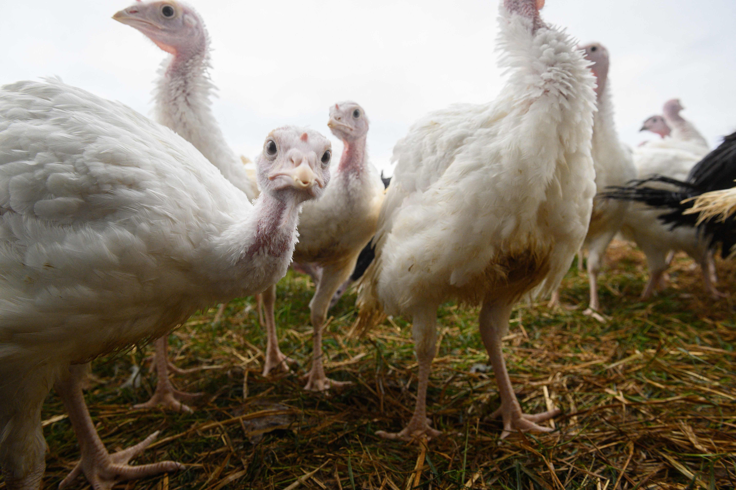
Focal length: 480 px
The white turkey at (336, 227) appears at a camera distance of 814 mm.
By my estimate, the turkey with raised head at (605, 175) is 1199 mm from the camera.
Looking through the camera, point (338, 179) is about 808 mm away.
The distance between the camera and point (526, 203) comes out to 626 mm.
The image puts point (416, 297) at a depth of 712 mm.
Relative to the camera, point (422, 285) sits at a depth of 696 mm.
The 3D distance between the turkey with raised head at (605, 175) and the white turkey at (336, 227) comes to 766 mm.
As the crow flies, point (338, 179) to point (422, 285) is 240 mm.
